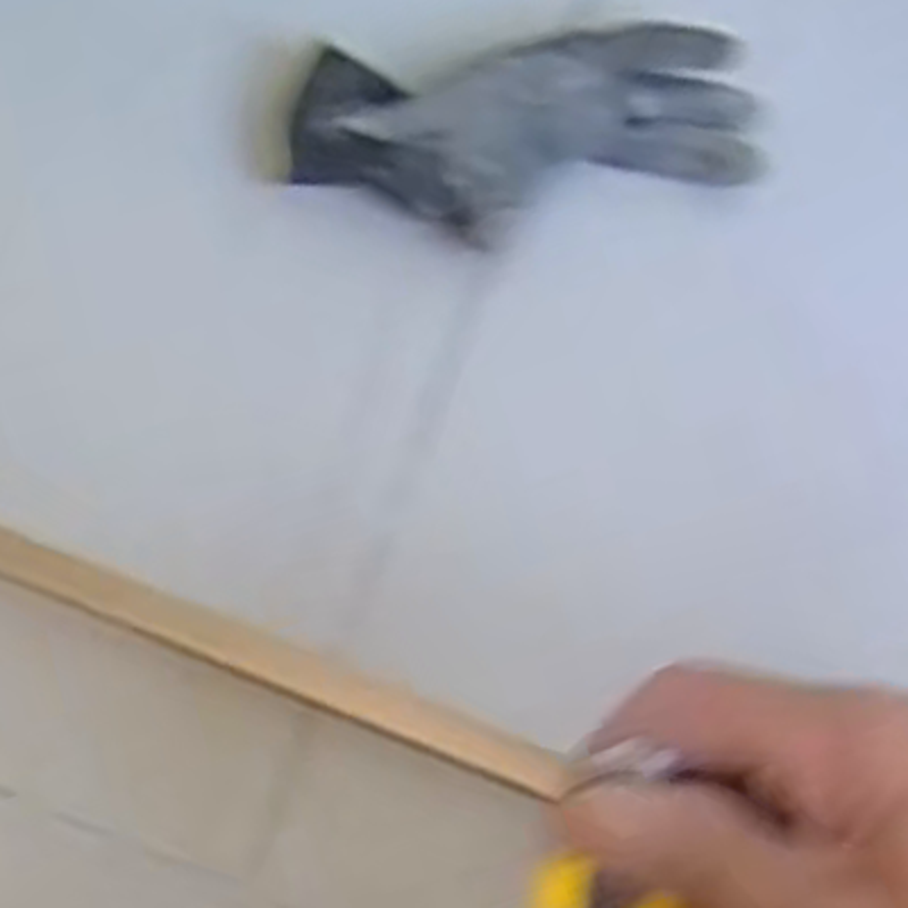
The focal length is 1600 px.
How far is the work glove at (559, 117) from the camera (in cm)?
68.1
